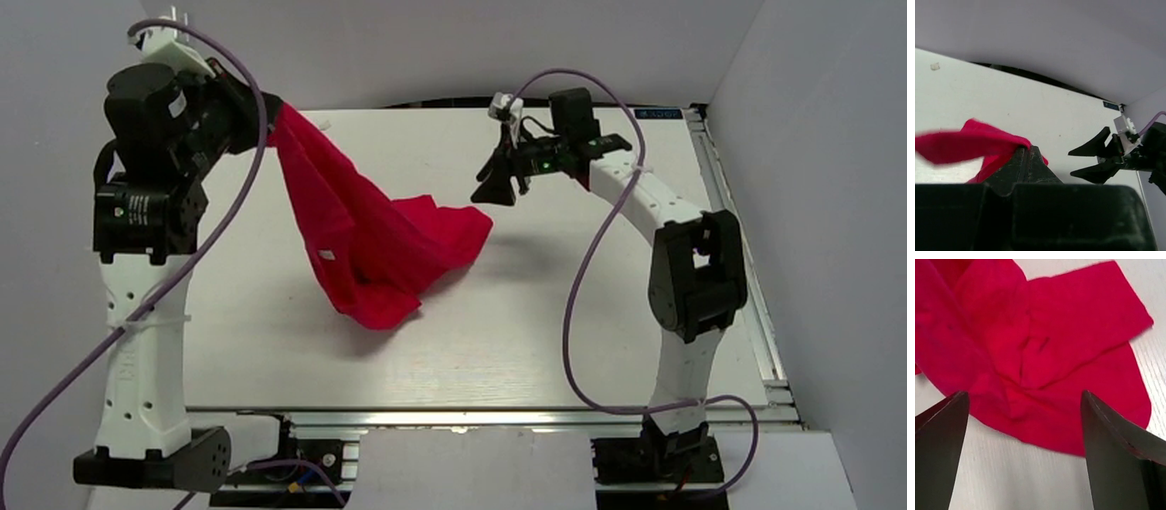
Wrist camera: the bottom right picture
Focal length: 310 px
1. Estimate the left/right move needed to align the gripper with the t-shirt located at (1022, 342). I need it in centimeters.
1.1 centimeters to the left
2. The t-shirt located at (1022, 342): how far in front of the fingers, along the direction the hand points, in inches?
6.0 inches
